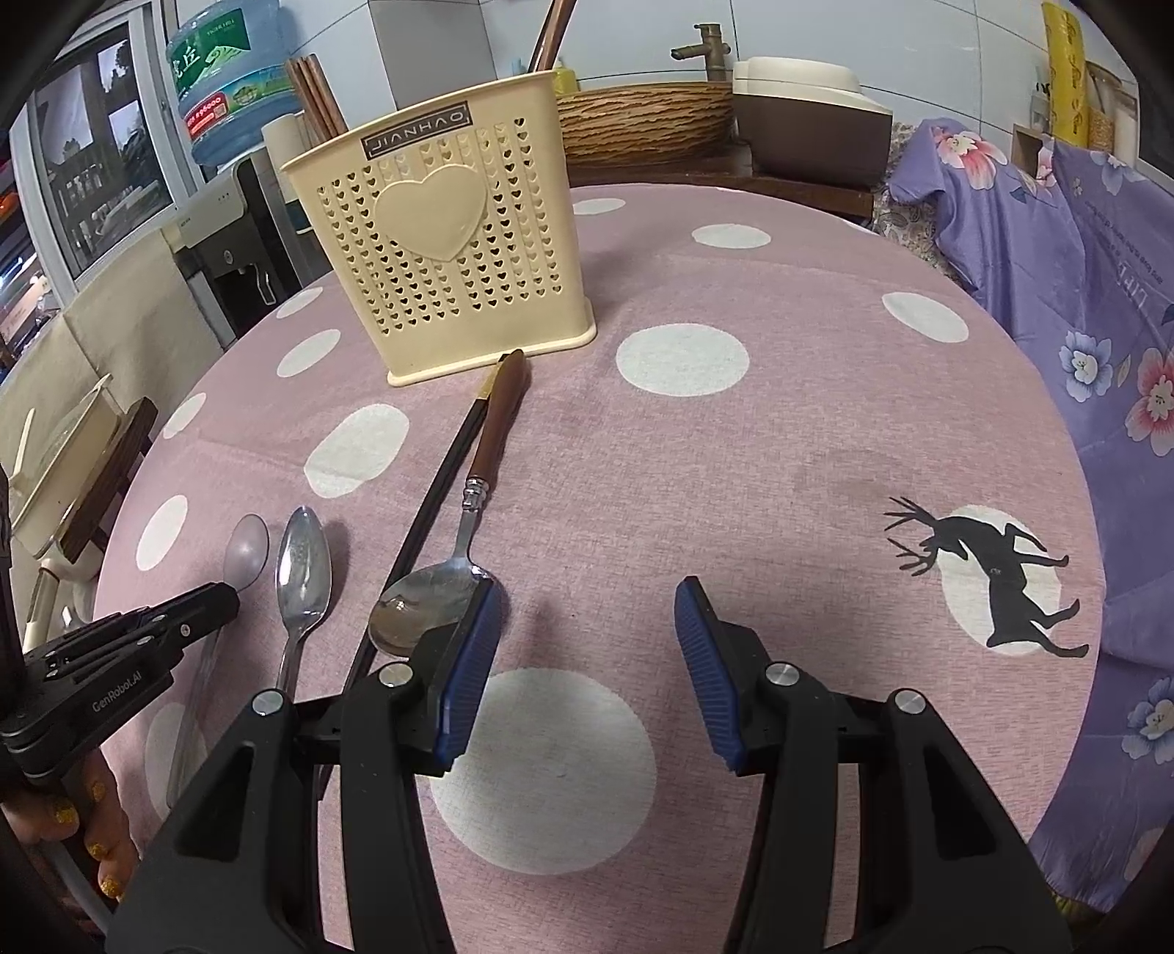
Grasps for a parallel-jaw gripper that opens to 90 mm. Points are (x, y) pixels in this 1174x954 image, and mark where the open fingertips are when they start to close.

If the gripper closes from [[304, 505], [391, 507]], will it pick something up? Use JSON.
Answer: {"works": false, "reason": "misses"}

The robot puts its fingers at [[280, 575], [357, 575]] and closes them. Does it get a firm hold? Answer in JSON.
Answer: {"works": true}

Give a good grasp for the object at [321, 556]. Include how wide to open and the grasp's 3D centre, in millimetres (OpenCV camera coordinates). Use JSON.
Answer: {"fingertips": [[273, 569], [370, 573]], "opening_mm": 62, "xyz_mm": [-118, 43, 168]}

